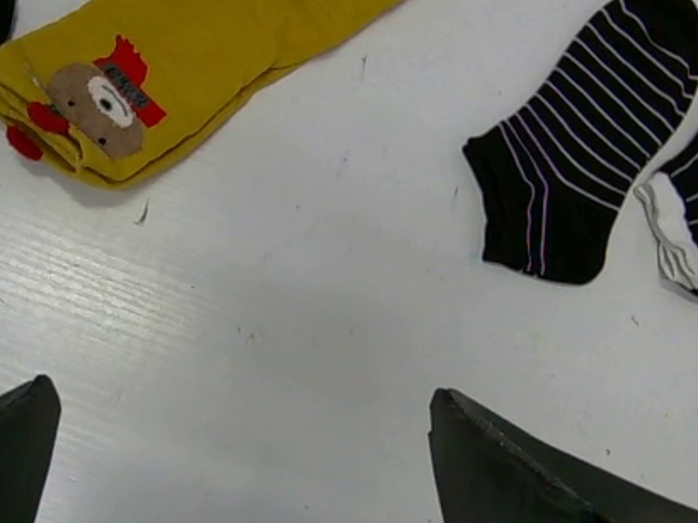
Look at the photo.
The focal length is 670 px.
From the fingertips, how far forward (along the gripper axis) is the sock at x=555, y=167?
221 millimeters
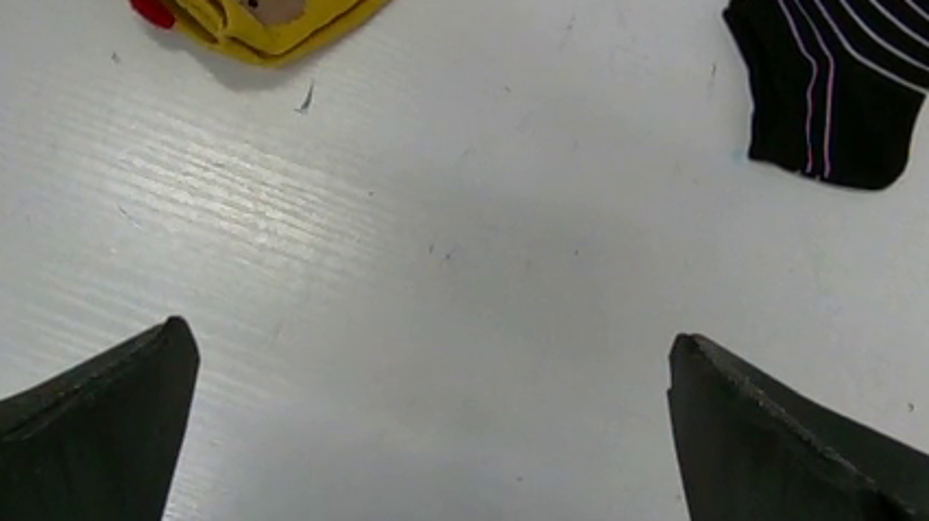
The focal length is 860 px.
From the fingertips, how far forward (along the gripper axis) is the sock at x=847, y=35?
221 millimeters
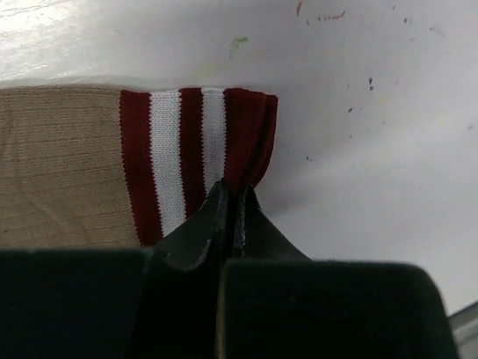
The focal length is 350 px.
From the fingertips, how far forward (along the gripper axis) is the red-and-white striped cuff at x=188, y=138?
11 millimeters
